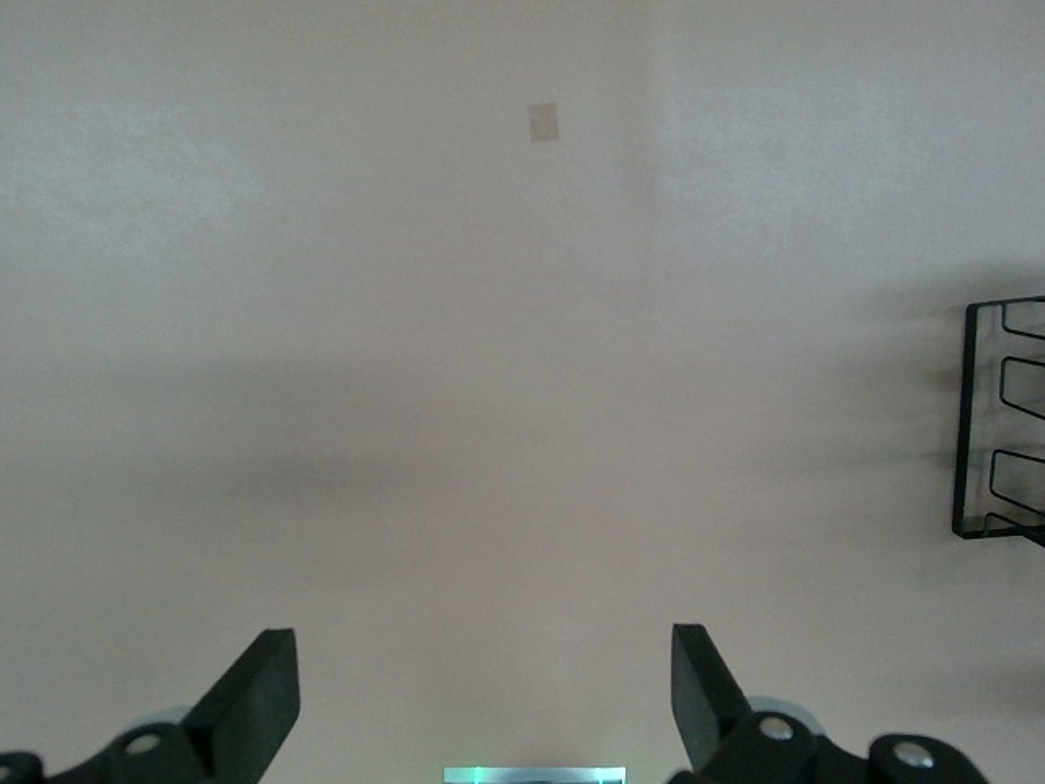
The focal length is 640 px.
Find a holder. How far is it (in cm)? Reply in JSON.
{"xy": [1000, 425], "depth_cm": 58.6}
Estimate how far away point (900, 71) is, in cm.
51.9
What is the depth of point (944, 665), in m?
0.642
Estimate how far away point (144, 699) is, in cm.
64.3
